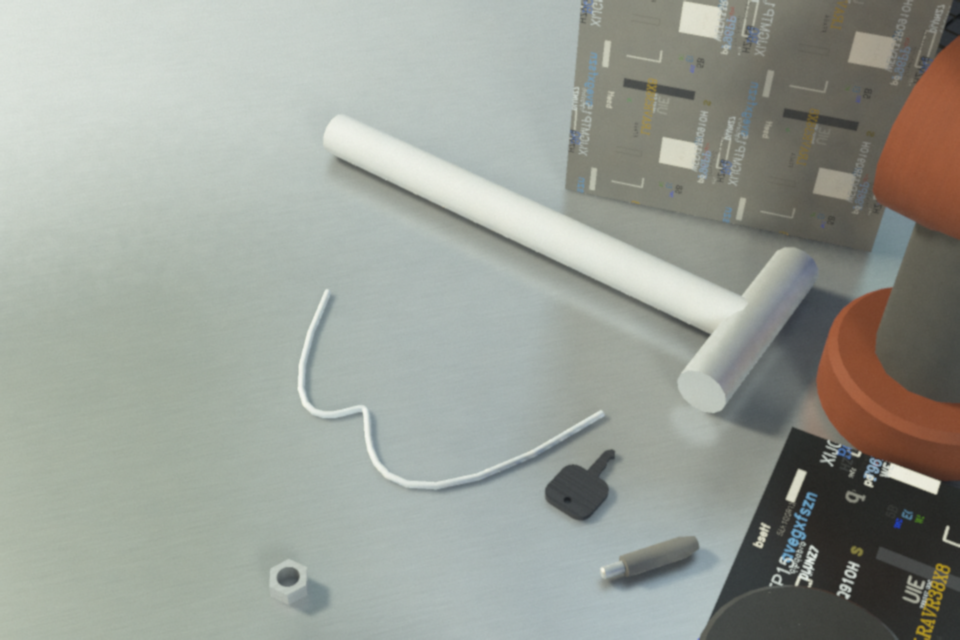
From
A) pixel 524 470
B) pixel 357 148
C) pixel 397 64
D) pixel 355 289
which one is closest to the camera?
pixel 524 470

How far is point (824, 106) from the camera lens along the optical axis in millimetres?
678

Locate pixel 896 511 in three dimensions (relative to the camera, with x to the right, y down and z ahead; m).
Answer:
(0.187, 0.086, 0.581)

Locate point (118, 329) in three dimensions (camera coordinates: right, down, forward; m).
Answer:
(-0.191, 0.005, 0.683)

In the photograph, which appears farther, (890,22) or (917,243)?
(890,22)

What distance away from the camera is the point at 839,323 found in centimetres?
64.9

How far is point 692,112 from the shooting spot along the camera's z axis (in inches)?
27.74

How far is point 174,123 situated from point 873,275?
1.409 feet

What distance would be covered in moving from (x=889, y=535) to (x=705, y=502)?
85 mm

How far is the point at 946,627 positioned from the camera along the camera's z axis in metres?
0.540

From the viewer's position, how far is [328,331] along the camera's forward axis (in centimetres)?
68.5

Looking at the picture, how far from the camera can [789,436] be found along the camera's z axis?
0.610 meters

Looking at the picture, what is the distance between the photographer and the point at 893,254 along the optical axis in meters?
0.735

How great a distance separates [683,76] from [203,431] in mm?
311

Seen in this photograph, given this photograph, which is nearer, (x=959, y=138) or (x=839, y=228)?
(x=959, y=138)

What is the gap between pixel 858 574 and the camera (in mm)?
558

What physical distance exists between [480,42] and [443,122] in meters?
0.092
